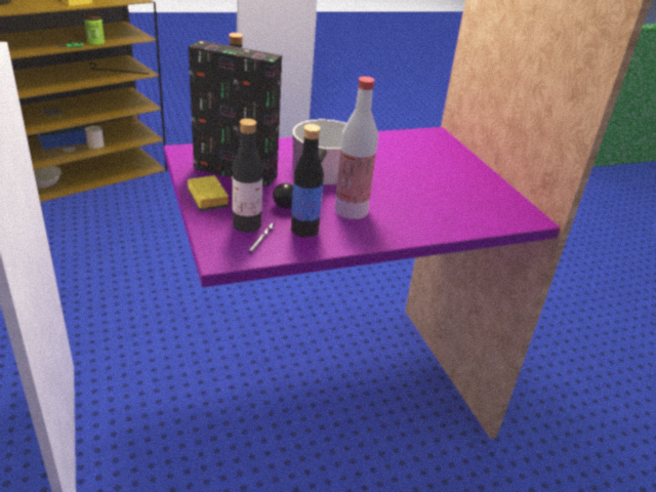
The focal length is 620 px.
- How far off is the sponge near (207, 193) from the bottle near (308, 187)? Round it. Tell me briefly.
- Roughly 26 cm.
- What's the camera's distance to the sponge near (207, 193)? Round it. Tell me briefly.
- Somewhere near 134 cm.
- How far apart, point to point, are the surface at (314, 325) and the surface at (363, 208)? Round it. Tell me briefly.
- Straight line: 88 cm.
- What is the distance between the camera and the bottle near (308, 187)? Round it. Tell me briefly.
- Maybe 122 cm.
- Need depth of the surface at (363, 208) from the camera. Round it. Tell me briefly.
- Looks like 135 cm.
- Depth check: which is nearer the camera, the surface at (54, 75) or the surface at (314, 325)? Tell me briefly.
- The surface at (314, 325) is closest.
- Tell me how far it is between the surface at (218, 155) and the surface at (54, 75). Round it. Tell me briefly.
- Roughly 157 cm in a straight line.
